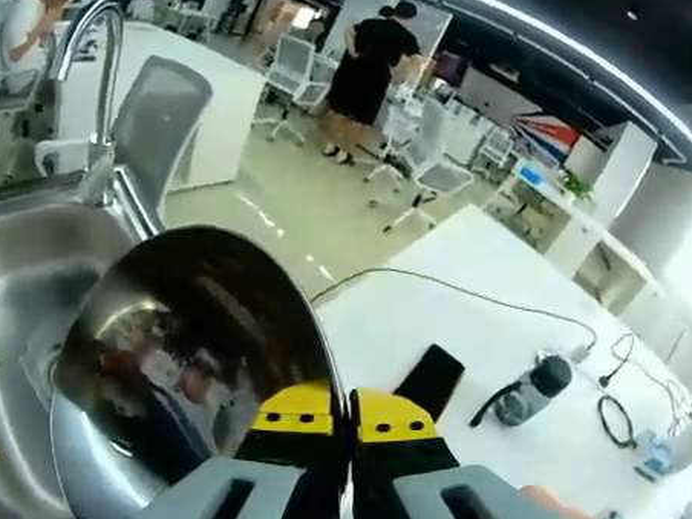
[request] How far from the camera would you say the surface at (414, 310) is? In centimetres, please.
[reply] It's roughly 58.3 centimetres from the lens.
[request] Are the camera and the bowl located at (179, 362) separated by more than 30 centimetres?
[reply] No.
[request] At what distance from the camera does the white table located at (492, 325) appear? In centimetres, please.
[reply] Approximately 63.6 centimetres.
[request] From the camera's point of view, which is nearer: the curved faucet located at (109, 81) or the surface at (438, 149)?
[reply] the curved faucet located at (109, 81)
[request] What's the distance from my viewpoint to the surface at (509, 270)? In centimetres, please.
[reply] About 88.3 centimetres.
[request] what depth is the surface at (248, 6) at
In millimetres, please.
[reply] I'd say 3985 millimetres.
